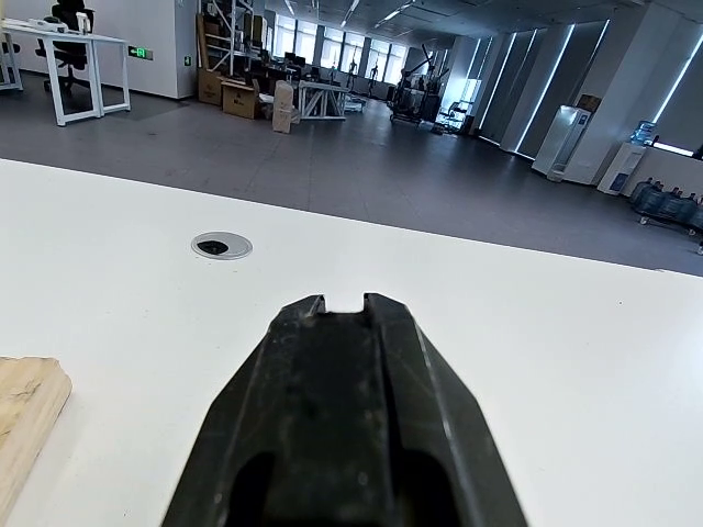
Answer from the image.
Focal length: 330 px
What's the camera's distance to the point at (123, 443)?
Looks like 15.8 cm.
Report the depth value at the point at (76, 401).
17.0 cm.
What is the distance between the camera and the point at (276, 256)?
About 31.6 cm.
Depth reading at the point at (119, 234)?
That's 30.0 cm.
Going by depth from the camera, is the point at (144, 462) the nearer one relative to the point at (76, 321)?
yes
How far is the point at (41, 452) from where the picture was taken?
The point at (41, 452) sits about 14.8 cm away.
